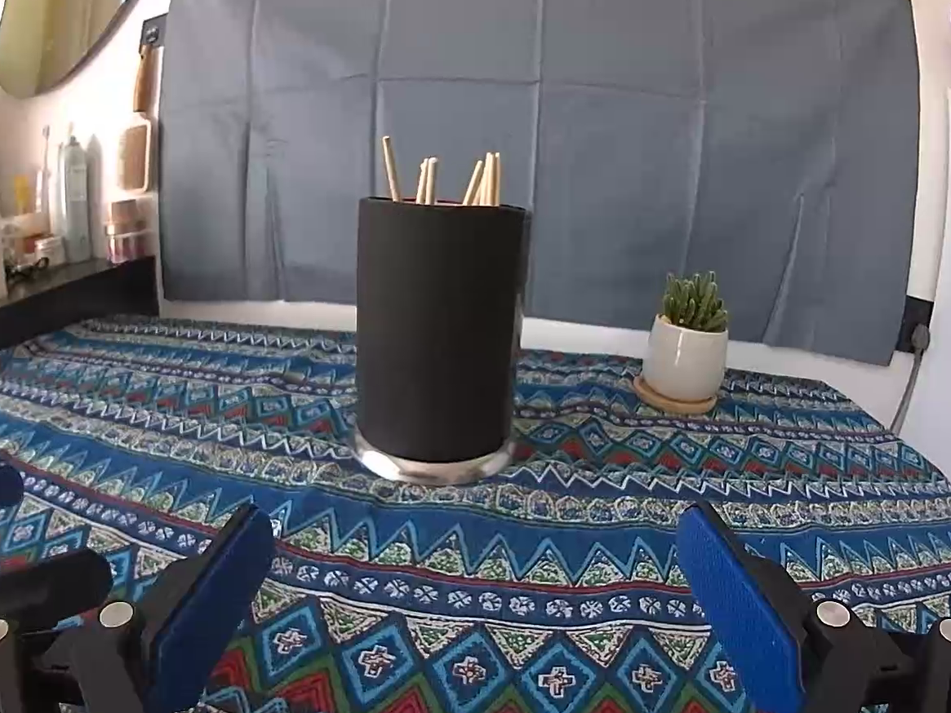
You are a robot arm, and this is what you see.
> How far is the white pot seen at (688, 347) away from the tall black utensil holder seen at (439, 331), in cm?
23.9
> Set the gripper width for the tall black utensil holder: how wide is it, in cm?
9.5
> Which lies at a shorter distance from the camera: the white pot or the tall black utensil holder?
tall black utensil holder
